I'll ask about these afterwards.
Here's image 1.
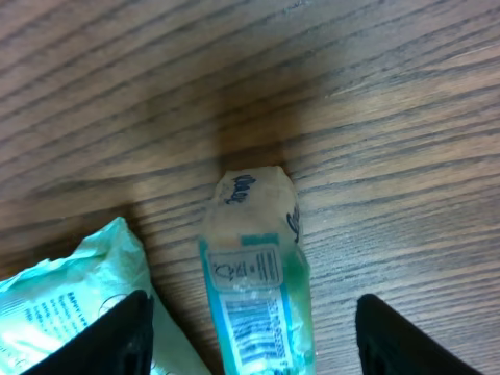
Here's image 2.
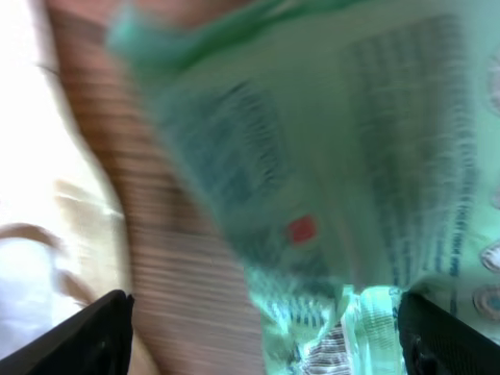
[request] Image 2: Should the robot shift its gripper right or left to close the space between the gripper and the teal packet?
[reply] Right
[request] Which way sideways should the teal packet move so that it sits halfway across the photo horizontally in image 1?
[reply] Right
